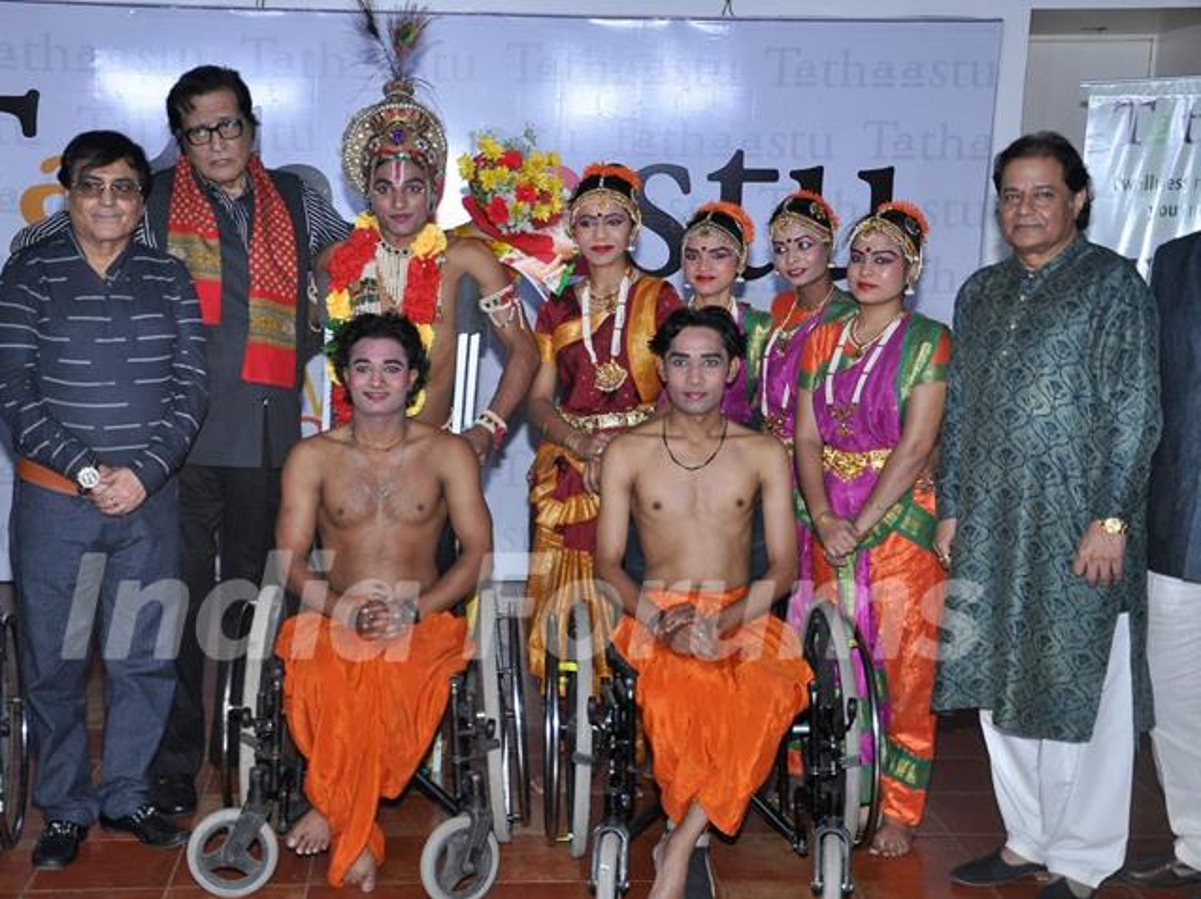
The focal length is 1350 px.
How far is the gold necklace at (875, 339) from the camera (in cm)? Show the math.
Edges: (900, 310), (862, 357)
Real size ≈ 16.2 cm
Size in the image = √((900 − 862)² + (357 − 310)²) = 60 px
Depth = focal length × real size ÷ size in the image = 1350 × 16.2 ÷ 60 = 364.5 cm
